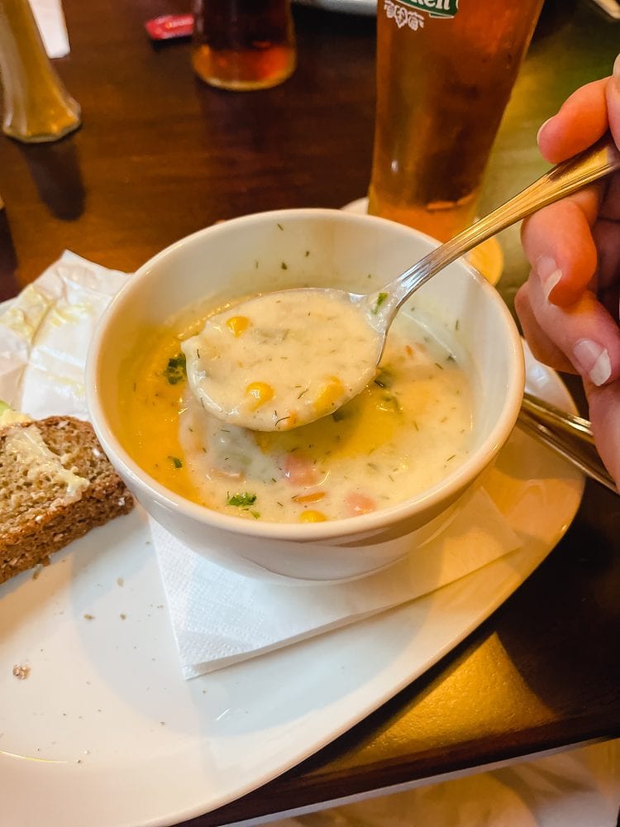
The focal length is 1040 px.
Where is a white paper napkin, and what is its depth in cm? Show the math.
Position in the image: (310, 609)
Endpoints: (174, 622), (518, 542)
Span in pixels = sqrt((518 - 174)^2 + (622 - 542)^2) = 353 px
Actual span: about 10.2 cm
Depth = focal length * actual span / span in pixels = 1040 * 10.2 / 353 = 30.1 cm
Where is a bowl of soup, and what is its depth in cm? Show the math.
Position in the image: (321, 461)
Endpoints: (87, 388), (517, 408)
Span in pixels = sqrt((517 - 87)^2 + (408 - 388)^2) = 430 px
Actual span: about 12.8 cm
Depth = focal length * actual span / span in pixels = 1040 * 12.8 / 430 = 31.0 cm
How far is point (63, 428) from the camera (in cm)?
34.2
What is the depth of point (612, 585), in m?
0.308
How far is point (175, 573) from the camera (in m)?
0.306
